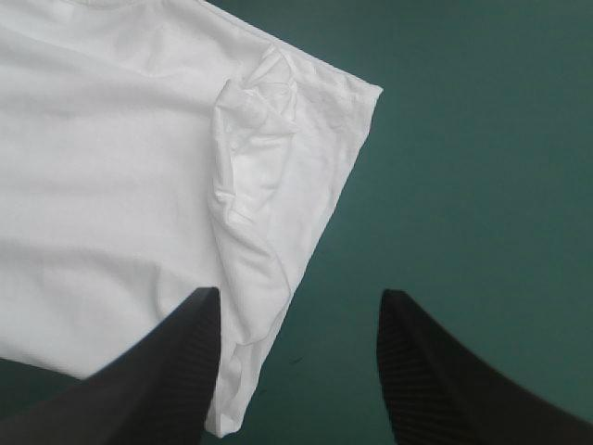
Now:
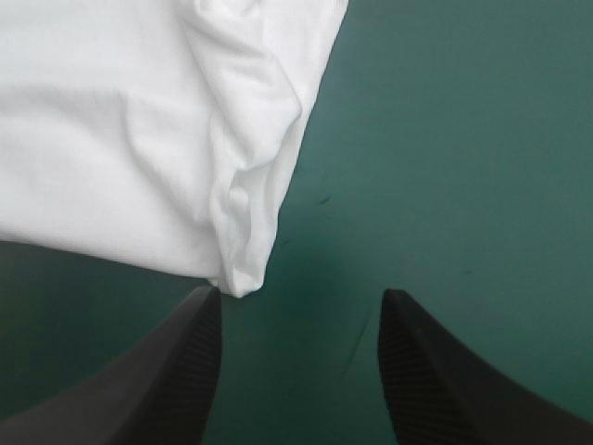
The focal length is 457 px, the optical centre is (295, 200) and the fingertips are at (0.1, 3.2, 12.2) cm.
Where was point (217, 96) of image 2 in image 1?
[229, 280]
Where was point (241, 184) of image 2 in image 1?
[237, 355]
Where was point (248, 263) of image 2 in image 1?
[232, 409]
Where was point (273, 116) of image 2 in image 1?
[269, 303]
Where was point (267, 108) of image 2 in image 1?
[265, 297]
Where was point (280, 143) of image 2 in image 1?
[271, 325]
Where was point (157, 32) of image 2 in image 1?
[190, 215]
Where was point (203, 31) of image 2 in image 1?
[226, 229]
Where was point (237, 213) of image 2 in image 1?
[231, 378]
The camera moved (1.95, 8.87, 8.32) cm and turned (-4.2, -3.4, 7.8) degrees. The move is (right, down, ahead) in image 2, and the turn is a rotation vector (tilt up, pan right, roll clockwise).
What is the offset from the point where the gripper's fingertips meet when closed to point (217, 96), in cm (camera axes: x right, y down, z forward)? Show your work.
In image 1: (229, 280)
Lens distortion: small
With the camera's turn undone = (229, 280) rotated by (4.2, 3.4, -7.8) degrees = (266, 252)
Disparity in y = 252 − 96 = 156 px
Pixels from centre = 252 − 200 = 52 px
Depth = (focal length × move down − pixels from centre × move ahead) ÷ disparity = (457 × 8.87 − 52 × 8.32) ÷ 156 = (4053.59 − 432.64) ÷ 156 = 3620.95 ÷ 156 = 23.2 cm
Right of the camera = (x − centre x) × depth ÷ focal length = (217 − 295) × 23.2 ÷ 457 = -4.0 cm
Down from the camera = (y − centre y) × depth ÷ focal length = (96 − 200) × 23.2 ÷ 457 = -5.3 cm
Offset = (right, down, depth) − fingertips = (-4.0, -5.3, 23.2) − (0.1, 3.2, 12.2) = (-4.1, -8.5, 11.0) cm
Is that point where the fingertips would close? no
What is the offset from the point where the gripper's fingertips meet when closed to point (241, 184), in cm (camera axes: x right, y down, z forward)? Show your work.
In image 1: (237, 355)
Lens distortion: small
With the camera's turn undone = (237, 355) rotated by (4.2, 3.4, -7.8) degrees = (284, 322)
Disparity in y = 322 − 184 = 138 px
Pixels from centre = 322 − 200 = 122 px
Depth = (focal length × move down − pixels from centre × move ahead) ÷ disparity = (457 × 8.87 − 122 × 8.32) ÷ 138 = (4053.59 − 1015.04) ÷ 138 = 3038.55 ÷ 138 = 22.0 cm
Right of the camera = (x − centre x) × depth ÷ focal length = (241 − 295) × 22.0 ÷ 457 = -2.6 cm
Down from the camera = (y − centre y) × depth ÷ focal length = (184 − 200) × 22.0 ÷ 457 = -0.8 cm
Offset = (right, down, depth) − fingertips = (-2.6, -0.8, 22.0) − (0.1, 3.2, 12.2) = (-2.7, -4.0, 9.8) cm
Is that point where the fingertips would close? no
